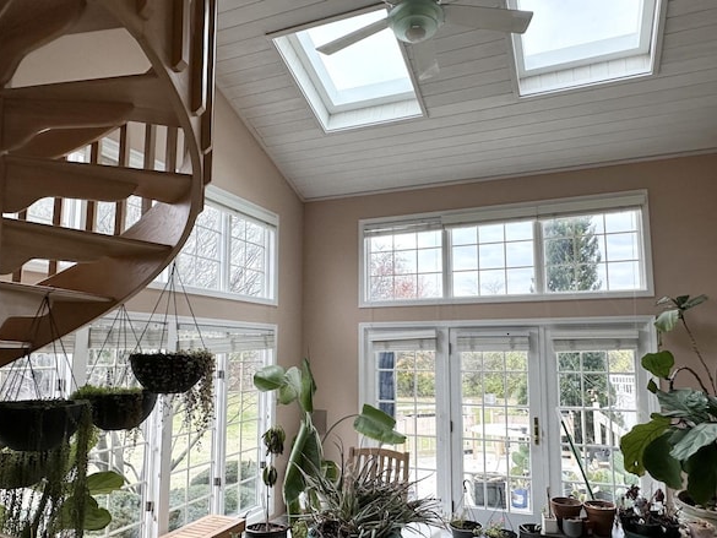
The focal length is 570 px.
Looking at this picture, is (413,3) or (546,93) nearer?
(413,3)

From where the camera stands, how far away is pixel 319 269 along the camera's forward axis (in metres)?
6.03

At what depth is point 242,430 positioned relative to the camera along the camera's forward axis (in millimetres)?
4983

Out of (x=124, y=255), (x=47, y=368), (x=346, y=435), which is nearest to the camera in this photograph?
(x=124, y=255)

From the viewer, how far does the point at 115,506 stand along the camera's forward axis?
12.1 ft

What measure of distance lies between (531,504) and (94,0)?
4.93 meters

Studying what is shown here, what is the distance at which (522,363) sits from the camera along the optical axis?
201 inches

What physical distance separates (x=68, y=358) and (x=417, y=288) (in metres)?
3.25

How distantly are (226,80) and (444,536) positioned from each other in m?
4.18

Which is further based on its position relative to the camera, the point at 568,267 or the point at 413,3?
the point at 568,267

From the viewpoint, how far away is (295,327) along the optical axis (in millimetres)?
5913

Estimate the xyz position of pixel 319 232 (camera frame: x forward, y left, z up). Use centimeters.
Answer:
(609, 42, 39)

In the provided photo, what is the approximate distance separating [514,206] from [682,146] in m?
1.42

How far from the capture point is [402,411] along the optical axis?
5.51m

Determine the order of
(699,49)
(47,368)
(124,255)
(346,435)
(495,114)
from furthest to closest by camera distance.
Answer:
(346,435), (495,114), (699,49), (47,368), (124,255)

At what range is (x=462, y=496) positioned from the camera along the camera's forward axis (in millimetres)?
5147

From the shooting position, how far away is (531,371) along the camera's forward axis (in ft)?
16.6

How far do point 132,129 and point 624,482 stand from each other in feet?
15.2

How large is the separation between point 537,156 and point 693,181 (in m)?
1.26

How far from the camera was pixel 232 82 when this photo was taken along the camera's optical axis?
4784mm

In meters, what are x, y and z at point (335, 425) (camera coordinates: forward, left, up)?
(5.58, 0.23, -1.53)

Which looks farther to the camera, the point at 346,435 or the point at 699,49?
the point at 346,435

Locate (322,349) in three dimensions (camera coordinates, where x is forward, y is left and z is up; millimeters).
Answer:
(5887, 364, -830)
